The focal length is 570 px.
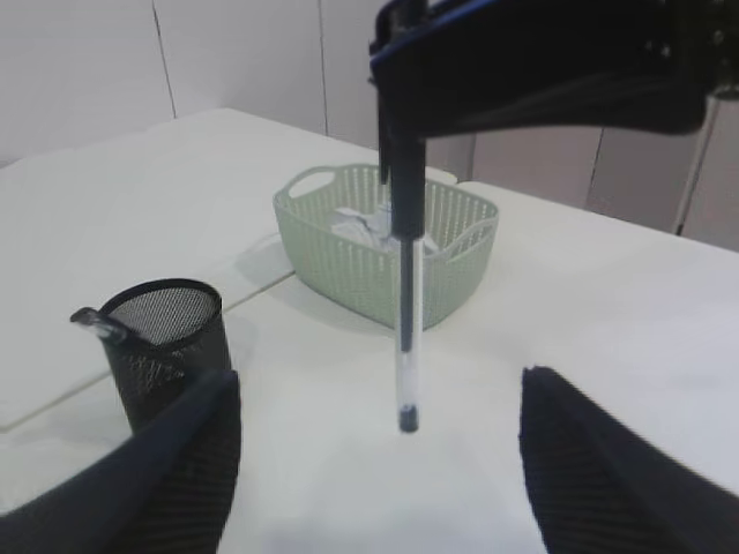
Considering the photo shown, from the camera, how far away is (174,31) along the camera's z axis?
1.05 metres

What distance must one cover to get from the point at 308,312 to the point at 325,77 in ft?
3.17

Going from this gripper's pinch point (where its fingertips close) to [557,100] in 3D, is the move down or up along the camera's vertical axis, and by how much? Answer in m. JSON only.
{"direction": "up", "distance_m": 0.071}

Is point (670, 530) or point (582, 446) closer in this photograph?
point (670, 530)

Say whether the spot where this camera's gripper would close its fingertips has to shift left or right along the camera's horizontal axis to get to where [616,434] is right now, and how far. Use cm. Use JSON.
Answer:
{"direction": "right", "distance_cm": 3.6}

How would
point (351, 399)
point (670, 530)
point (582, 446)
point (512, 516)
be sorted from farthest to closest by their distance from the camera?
point (351, 399), point (512, 516), point (582, 446), point (670, 530)

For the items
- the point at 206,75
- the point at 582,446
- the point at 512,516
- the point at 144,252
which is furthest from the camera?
the point at 206,75

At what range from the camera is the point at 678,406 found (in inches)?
17.73

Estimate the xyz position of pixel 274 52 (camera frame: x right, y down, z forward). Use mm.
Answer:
(-210, -448, 1245)

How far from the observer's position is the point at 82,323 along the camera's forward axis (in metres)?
0.35

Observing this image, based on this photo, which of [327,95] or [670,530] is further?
[327,95]

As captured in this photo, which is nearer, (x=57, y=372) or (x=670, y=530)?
(x=670, y=530)

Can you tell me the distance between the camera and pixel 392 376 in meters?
0.48

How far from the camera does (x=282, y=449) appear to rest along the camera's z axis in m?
0.42

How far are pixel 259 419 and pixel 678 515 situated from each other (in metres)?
0.41

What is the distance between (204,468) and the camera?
0.10 meters

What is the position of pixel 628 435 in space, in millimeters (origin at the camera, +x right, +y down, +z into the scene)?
(40, 28, 90)

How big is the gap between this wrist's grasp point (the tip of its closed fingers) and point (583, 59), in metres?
0.10

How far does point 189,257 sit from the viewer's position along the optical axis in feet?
2.15

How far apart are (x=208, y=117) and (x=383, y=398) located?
0.84 m

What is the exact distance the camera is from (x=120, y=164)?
910 mm

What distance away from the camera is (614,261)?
0.65m

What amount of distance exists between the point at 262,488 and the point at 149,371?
0.11m

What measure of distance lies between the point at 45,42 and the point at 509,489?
932 millimetres

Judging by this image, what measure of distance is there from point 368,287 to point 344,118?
3.493 feet

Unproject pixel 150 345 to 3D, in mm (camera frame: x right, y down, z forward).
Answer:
(-142, 57, 369)

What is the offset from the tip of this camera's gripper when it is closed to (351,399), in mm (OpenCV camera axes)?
(-18, 84, 340)
